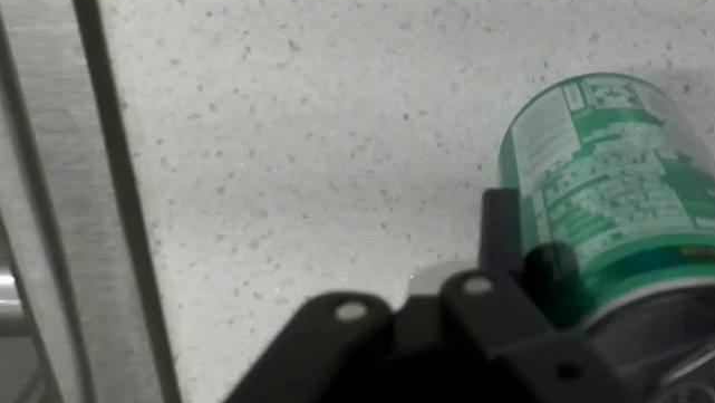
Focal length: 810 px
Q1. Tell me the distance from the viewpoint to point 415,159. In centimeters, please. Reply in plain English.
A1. 28.9 cm or so.

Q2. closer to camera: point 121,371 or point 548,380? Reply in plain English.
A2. I'd say point 548,380.

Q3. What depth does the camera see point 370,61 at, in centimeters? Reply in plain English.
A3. 27.0 cm, roughly.

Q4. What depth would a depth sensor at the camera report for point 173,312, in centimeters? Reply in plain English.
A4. Looks like 33.3 cm.

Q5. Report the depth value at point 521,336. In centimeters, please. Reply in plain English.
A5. 10.6 cm or so.

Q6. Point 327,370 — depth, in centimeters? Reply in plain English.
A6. 10.7 cm from the camera.

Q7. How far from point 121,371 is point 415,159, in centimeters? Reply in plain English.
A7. approx 15.0 cm

